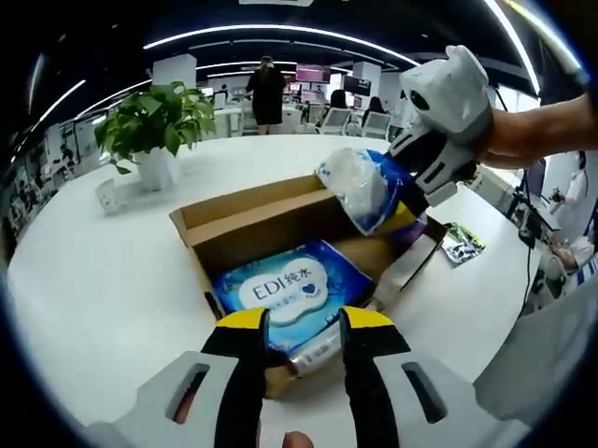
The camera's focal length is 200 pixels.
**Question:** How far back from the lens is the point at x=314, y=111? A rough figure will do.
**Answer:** about 124 inches

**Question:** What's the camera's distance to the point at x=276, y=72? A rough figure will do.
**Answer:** about 82 inches

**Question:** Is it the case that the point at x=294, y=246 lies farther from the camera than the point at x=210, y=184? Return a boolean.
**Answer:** false

